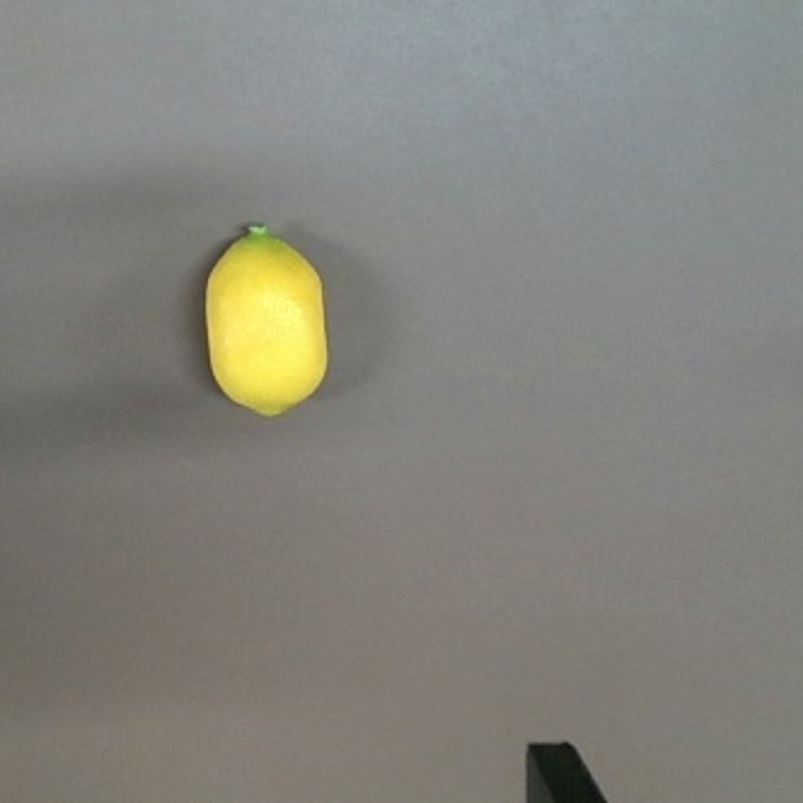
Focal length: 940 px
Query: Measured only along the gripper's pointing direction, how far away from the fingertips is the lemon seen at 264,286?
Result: Still 0.286 m.
